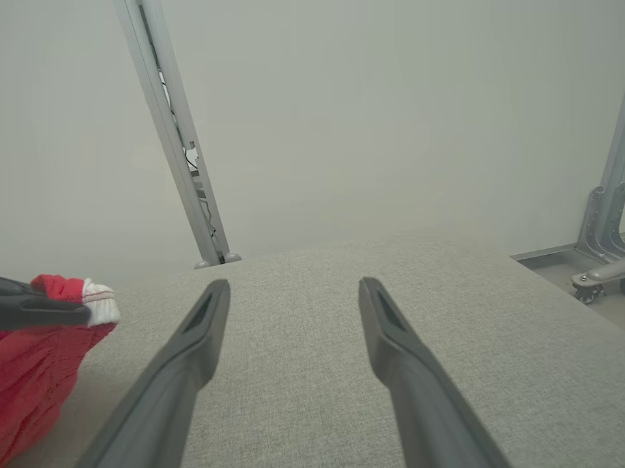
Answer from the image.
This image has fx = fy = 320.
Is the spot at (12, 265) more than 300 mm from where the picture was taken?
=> Yes.
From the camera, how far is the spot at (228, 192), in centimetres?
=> 70.0 cm.
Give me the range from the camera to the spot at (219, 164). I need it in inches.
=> 26.4 in.
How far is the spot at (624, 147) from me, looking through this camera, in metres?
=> 0.790 m.
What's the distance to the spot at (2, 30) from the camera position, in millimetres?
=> 488 mm.
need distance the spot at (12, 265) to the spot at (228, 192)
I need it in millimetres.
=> 508 mm.
